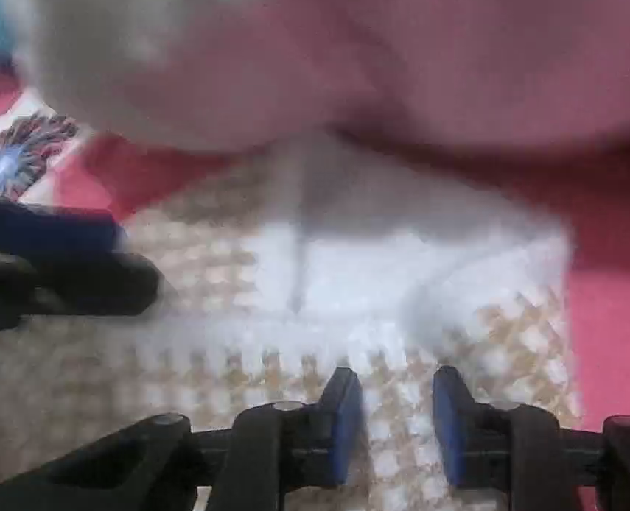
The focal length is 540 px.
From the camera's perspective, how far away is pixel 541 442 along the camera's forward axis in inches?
3.11

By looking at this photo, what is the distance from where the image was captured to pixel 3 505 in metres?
0.060

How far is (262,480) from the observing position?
0.240ft

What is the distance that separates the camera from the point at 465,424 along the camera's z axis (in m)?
0.095

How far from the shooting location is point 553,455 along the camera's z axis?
0.246ft

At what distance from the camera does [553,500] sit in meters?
0.062

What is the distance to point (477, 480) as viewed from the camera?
0.293 ft
